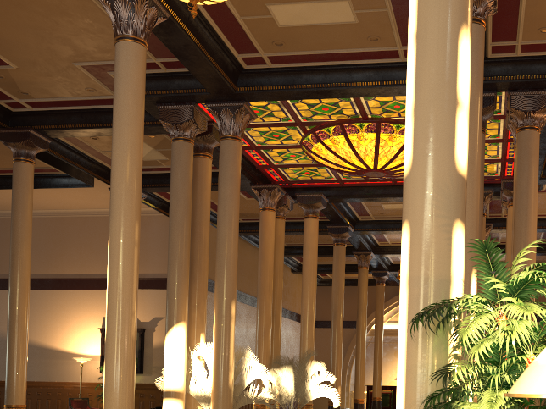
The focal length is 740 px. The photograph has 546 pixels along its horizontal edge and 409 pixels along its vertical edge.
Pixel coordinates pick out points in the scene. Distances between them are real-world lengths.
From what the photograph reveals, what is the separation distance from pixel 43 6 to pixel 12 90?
3.30 m

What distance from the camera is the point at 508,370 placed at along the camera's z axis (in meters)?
3.16

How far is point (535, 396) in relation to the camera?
7.78 feet

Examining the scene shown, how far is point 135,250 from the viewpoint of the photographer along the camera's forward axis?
9031 mm

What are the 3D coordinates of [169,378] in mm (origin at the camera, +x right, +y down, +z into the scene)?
(-1676, 2806, 12041)

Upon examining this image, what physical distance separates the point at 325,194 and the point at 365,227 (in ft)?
12.5

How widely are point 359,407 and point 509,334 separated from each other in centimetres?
2177

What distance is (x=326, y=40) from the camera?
1111 centimetres

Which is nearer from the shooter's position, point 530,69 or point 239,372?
point 530,69

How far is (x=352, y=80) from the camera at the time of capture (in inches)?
466

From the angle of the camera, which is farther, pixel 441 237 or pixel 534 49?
pixel 534 49

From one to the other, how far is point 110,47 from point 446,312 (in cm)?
914

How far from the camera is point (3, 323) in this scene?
74.7ft

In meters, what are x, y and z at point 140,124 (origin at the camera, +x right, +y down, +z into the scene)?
(-1.54, -0.87, 9.39)

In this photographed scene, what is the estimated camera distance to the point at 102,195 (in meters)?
21.0

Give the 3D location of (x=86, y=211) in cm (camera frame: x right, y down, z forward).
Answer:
(-535, 30, 2278)

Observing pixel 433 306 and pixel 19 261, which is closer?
pixel 433 306

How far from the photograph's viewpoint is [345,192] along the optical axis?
18245mm

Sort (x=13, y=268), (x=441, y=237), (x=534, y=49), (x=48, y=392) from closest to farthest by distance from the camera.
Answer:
(x=441, y=237)
(x=534, y=49)
(x=13, y=268)
(x=48, y=392)

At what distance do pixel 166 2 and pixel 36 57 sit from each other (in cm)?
330

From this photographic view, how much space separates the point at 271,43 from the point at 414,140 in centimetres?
754

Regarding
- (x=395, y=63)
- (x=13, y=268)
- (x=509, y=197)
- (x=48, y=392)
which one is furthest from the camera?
(x=48, y=392)

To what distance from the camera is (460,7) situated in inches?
165
